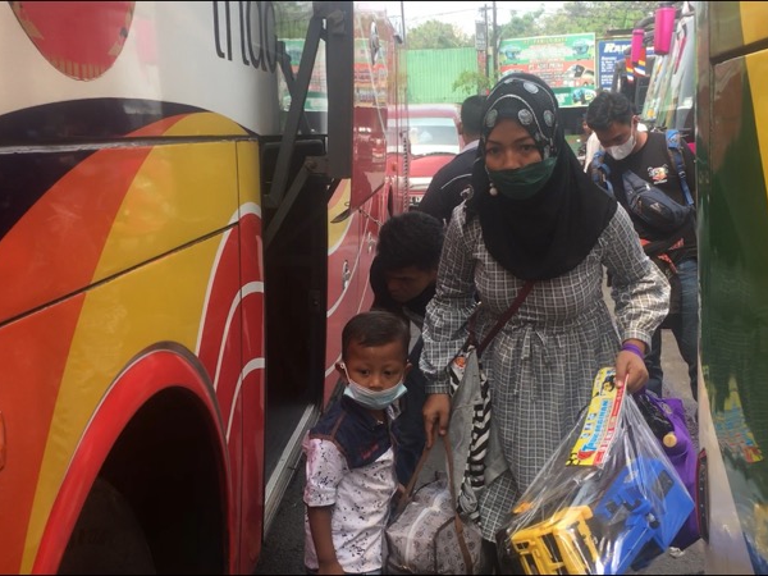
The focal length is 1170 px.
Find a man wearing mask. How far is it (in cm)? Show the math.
Position in the image: (656, 241)
Edge pixels: (622, 95), (694, 397)
Size in pixels = √((694 - 622)² + (397 - 95)²) = 310 px
True size ≈ 113.8 cm
Distance from the camera = focal length · true size / size in pixels = 1170 · 113.8 / 310 = 429.5 cm
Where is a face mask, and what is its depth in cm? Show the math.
Position in the image: (524, 179)
Edge pixels: (496, 187), (553, 169)
Size in pixels = √((553 - 496)² + (187 - 169)²) = 60 px
True size ≈ 14.5 cm
Distance from the camera = focal length · true size / size in pixels = 1170 · 14.5 / 60 = 282.8 cm
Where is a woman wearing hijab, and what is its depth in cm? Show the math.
Position in the image: (562, 296)
Edge pixels: (489, 542), (539, 81)
Size in pixels = √((539 - 489)² + (542 - 81)²) = 464 px
True size ≈ 118.5 cm
Distance from the camera = focal length · true size / size in pixels = 1170 · 118.5 / 464 = 298.8 cm
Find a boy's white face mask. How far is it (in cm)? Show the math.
Position in the image: (373, 394)
Edge pixels: (344, 388), (403, 394)
Size in pixels = √((403 - 344)² + (394 - 388)²) = 59 px
True size ≈ 14.7 cm
Distance from the camera = focal length · true size / size in pixels = 1170 · 14.7 / 59 = 291.5 cm
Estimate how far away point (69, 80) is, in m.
2.00
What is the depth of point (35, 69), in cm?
195.0
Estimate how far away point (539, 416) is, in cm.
300.1
